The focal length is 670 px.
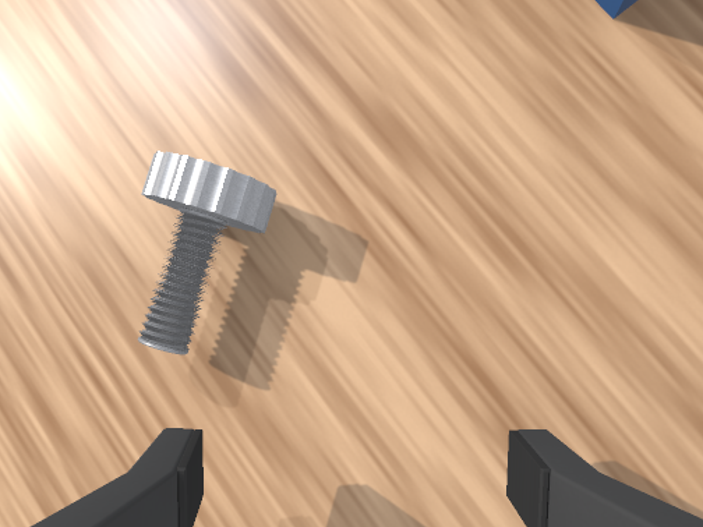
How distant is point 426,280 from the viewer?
156 mm

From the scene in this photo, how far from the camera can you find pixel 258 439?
157 millimetres

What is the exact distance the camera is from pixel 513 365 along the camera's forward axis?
151mm

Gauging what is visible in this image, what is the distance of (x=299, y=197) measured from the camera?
0.531 ft

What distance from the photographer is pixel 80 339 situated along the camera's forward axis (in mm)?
166

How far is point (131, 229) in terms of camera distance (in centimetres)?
16.7

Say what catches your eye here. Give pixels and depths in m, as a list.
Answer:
- bolt (195,236): 0.144 m

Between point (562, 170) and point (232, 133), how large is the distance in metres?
0.08

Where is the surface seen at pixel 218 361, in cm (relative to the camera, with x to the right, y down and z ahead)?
(-3.2, 2.4, 16.0)

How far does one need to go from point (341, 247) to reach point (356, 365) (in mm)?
28

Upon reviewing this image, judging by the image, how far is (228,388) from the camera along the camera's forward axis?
159 mm

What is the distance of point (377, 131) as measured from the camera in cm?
16.1

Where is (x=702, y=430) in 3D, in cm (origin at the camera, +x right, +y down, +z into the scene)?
(7.3, 3.5, 14.5)
